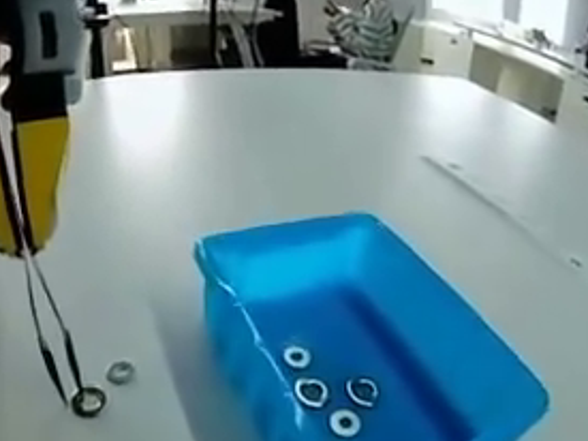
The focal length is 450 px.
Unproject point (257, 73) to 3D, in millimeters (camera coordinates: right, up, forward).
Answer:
(-59, 280, 836)

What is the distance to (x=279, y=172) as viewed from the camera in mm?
455

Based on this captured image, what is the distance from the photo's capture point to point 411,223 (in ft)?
1.32

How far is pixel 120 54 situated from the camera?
321.2cm

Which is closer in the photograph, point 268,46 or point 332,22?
point 332,22

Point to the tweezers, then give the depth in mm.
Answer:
[45,315], 238 mm

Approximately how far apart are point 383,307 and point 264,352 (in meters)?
0.12

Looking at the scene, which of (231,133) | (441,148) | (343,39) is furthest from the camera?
(343,39)

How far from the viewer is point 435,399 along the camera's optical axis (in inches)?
9.00

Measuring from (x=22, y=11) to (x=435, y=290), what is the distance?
244mm

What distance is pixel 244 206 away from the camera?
1.264 feet

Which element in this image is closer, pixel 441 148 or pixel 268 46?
pixel 441 148

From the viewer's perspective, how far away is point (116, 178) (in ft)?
1.32

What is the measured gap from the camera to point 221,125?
55.7cm

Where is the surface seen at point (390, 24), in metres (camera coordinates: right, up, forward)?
(0.557, 1.021, 2.214)

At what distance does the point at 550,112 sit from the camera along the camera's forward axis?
9.728 ft

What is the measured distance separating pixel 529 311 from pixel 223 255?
0.24 metres

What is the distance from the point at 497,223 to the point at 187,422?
0.36 m
